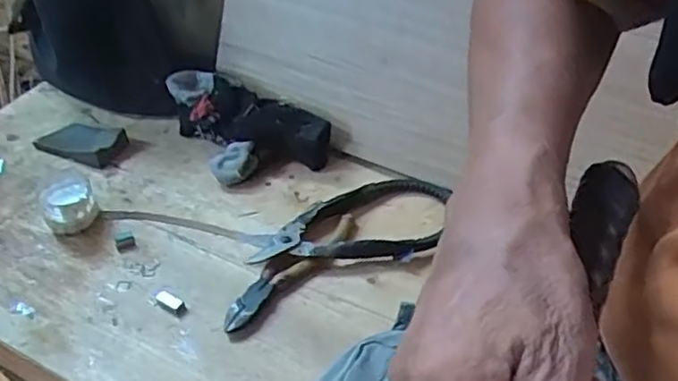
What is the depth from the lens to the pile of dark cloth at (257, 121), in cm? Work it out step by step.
Edges: (165, 84), (327, 155)
Physical span across the view ~ 19.3 cm
Span in the image = sqrt((327 - 165)**2 + (155 - 84)**2) = 177 px
Focal length ~ 640 px
Depth = focal length * physical span / span in the image = 640 * 19.3 / 177 = 69.8 cm
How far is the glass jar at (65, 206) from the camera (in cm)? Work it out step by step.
Edges: (58, 173), (80, 232)
Physical span across the view ~ 6.1 cm
Span in the image = sqrt((80 - 58)**2 + (232 - 173)**2) = 63 px
Depth = focal length * physical span / span in the image = 640 * 6.1 / 63 = 62.0 cm
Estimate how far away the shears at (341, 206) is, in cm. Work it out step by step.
Edges: (246, 261), (436, 244)
Physical span across the view ~ 18.7 cm
Span in the image = sqrt((436 - 246)**2 + (261 - 244)**2) = 191 px
Depth = focal length * physical span / span in the image = 640 * 18.7 / 191 = 62.7 cm
